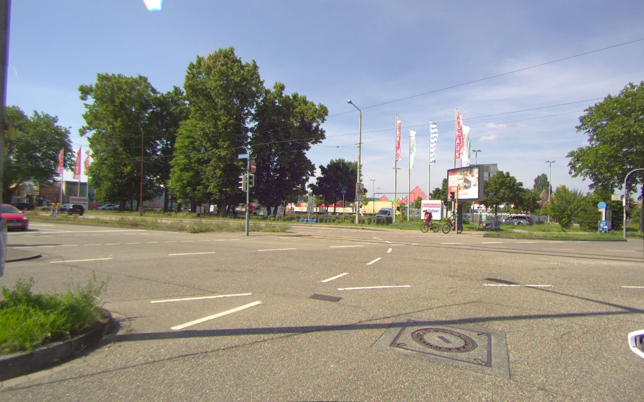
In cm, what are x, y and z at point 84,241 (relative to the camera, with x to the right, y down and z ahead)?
(-970, 146, 1336)

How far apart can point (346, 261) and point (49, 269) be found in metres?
7.03

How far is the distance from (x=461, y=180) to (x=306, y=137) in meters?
24.5

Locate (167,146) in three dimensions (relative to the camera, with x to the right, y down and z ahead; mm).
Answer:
(-26855, -9358, 56403)

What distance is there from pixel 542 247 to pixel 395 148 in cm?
2455

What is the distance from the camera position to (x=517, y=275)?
24.8ft

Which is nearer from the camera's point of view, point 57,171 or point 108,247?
point 108,247

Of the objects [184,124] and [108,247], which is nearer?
[108,247]

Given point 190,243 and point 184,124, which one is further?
point 184,124

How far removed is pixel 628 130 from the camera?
27.2 m

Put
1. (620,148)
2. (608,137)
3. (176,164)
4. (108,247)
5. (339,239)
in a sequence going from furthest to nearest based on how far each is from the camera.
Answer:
1. (176,164)
2. (608,137)
3. (620,148)
4. (339,239)
5. (108,247)

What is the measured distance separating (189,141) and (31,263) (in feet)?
136

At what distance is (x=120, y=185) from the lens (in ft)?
183

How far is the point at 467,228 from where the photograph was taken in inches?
1104

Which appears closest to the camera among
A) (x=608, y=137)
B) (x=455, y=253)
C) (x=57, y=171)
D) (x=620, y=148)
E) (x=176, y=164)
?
(x=455, y=253)

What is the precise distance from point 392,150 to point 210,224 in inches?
927

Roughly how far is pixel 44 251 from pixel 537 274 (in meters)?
14.4

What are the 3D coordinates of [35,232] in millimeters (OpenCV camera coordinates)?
(-14106, 1393, 16118)

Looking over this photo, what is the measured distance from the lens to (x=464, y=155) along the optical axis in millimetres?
39750

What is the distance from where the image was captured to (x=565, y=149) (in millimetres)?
31962

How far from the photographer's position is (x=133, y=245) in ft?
40.8

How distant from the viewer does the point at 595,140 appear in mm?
30432

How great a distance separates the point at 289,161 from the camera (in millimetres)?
47804
